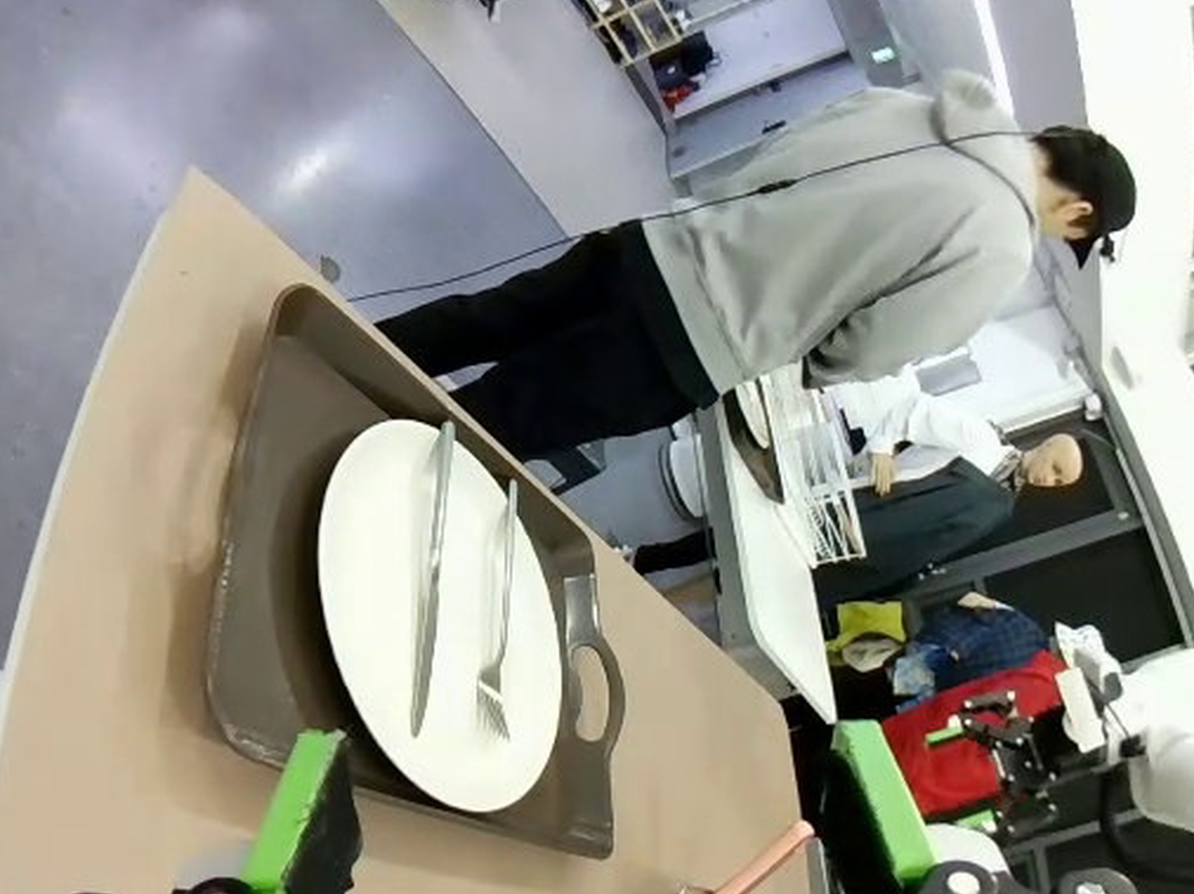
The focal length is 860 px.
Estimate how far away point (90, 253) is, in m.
1.315
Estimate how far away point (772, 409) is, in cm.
192.8
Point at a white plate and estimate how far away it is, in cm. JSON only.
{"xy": [378, 498], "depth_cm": 51.2}
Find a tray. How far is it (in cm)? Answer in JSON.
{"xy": [326, 380], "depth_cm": 52.3}
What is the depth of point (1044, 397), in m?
4.120
